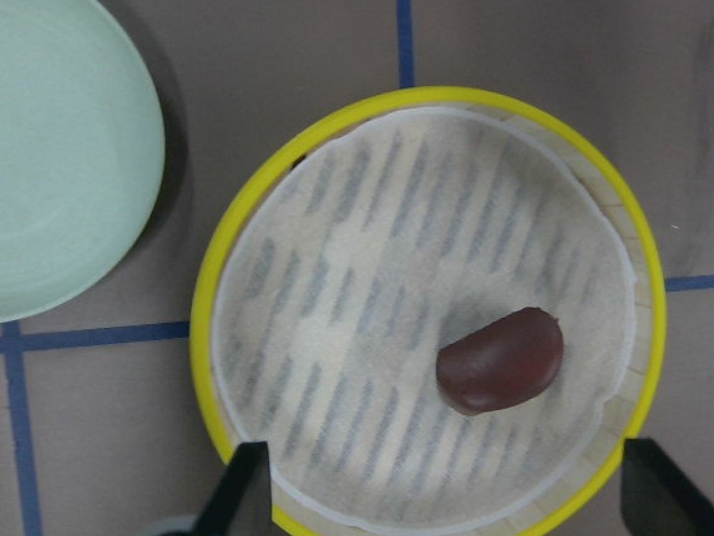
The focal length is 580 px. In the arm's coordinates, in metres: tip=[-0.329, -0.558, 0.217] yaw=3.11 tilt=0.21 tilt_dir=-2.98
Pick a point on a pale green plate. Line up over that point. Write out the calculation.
Pale green plate: at (79, 126)
Where the gripper would land: (369, 346)
Error right in the picture ≈ -0.152 m
Error up in the picture ≈ 0.116 m
Picture right, in the arm's axes = (cos(yaw), sin(yaw)) = (cos(3.11), sin(3.11)) = (-1.000, 0.032)
Picture up, in the arm's axes = (-sin(yaw), cos(yaw)) = (-0.032, -1.000)
Move = error right × picture right + error up × picture up = -0.152 × (-1.000, 0.032) + 0.116 × (-0.032, -1.000) = (0.148, -0.121) m
Target = tip + move = (-0.329, -0.558) + (0.148, -0.121) = (-0.181, -0.679) m
Distance to move = √(0.148² + (-0.121)²) = 0.191 m
Lined up before the move (within 0.02 m)? 0.191 ≥ 0.02, so no
